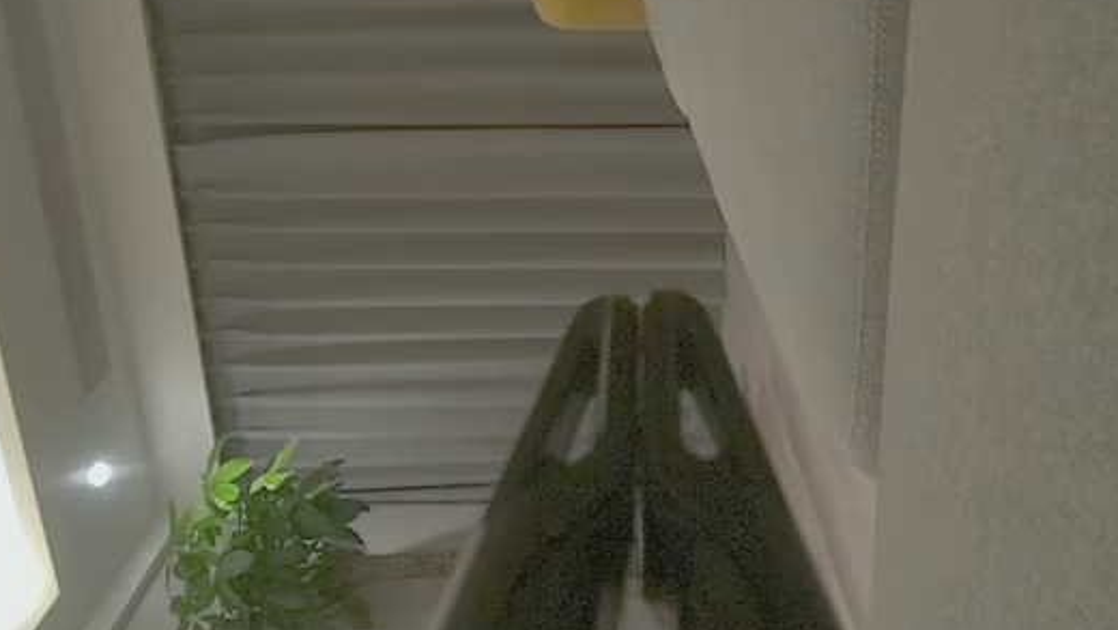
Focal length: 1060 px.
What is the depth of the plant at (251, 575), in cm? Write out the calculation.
Physical size ≈ 56.9 cm
Edge pixels: (175, 577), (347, 573)
Size in the image = sqrt((347 - 175)^2 + (577 - 573)^2) = 172 px
Depth = focal length * physical size / size in the image = 1060 * 56.9 / 172 = 350.7 cm
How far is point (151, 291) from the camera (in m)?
4.108
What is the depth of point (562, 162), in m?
4.031
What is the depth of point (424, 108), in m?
3.964
